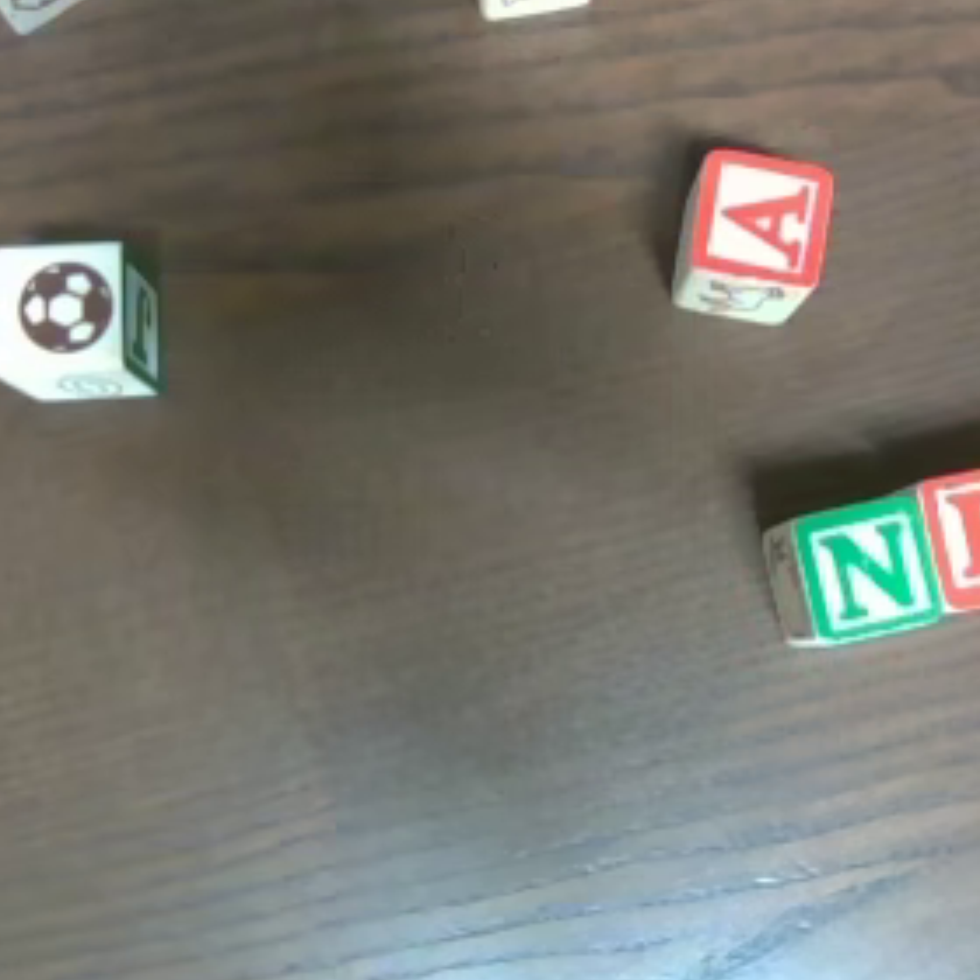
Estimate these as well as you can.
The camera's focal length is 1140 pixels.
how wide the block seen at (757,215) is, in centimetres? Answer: 3.3 centimetres
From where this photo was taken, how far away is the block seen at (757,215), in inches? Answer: 10.2 inches
